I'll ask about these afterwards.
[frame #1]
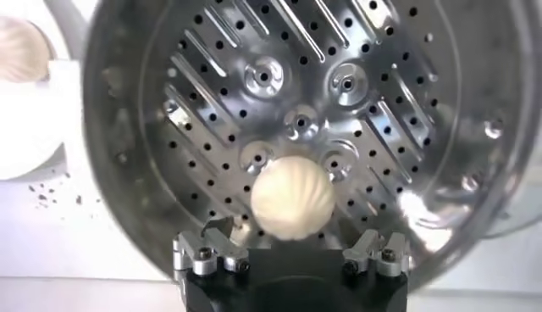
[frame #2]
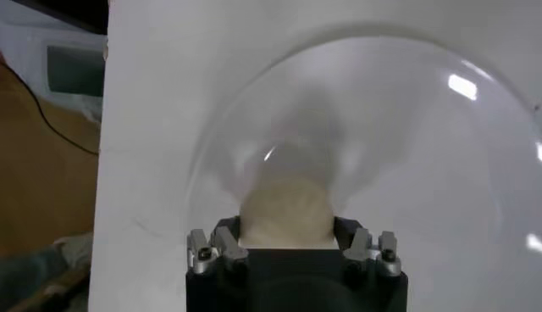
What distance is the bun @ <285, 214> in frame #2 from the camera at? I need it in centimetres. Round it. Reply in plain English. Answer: Its depth is about 22 centimetres.
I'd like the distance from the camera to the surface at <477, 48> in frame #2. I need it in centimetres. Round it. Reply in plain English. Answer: Estimated at 25 centimetres.
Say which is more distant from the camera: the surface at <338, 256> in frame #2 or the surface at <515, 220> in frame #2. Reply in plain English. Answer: The surface at <515, 220> in frame #2 sits farther back.
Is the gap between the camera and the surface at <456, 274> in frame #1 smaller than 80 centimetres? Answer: Yes.
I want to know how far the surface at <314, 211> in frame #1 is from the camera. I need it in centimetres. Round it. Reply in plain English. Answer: I'd say 23 centimetres.
